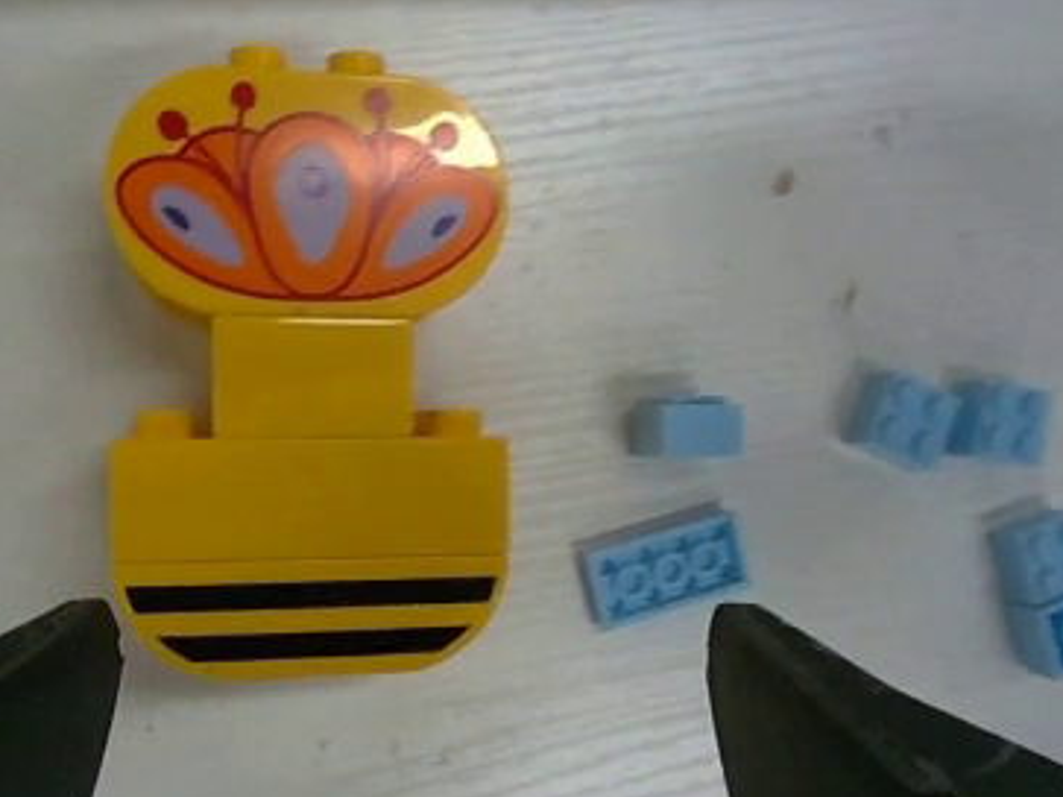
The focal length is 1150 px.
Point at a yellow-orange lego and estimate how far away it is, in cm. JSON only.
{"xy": [311, 537], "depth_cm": 18.1}
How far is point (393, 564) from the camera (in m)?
0.184
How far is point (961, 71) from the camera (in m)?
0.234
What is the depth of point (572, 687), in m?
0.224
